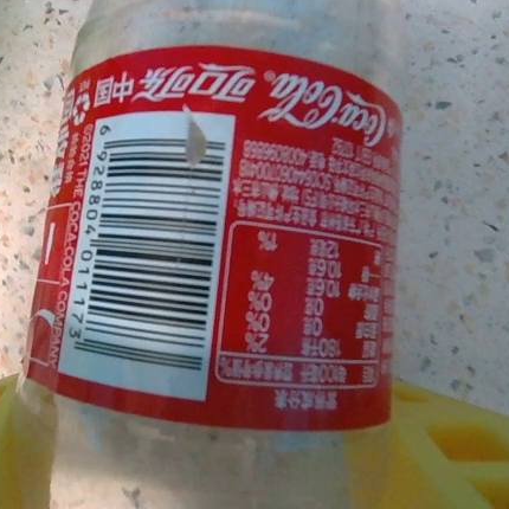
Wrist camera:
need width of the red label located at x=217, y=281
5.6 cm
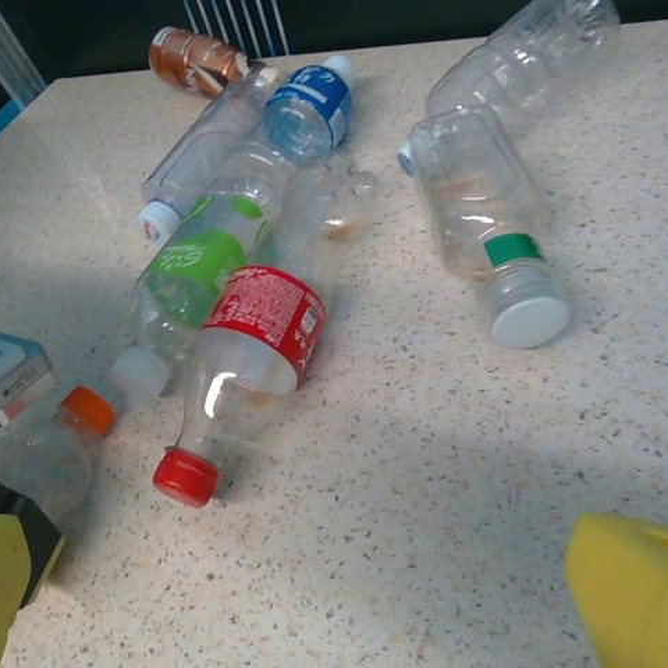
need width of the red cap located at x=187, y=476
3.0 cm
